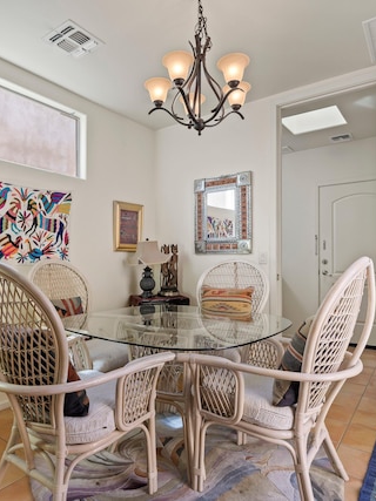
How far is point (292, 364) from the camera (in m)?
1.350
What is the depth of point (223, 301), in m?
2.416
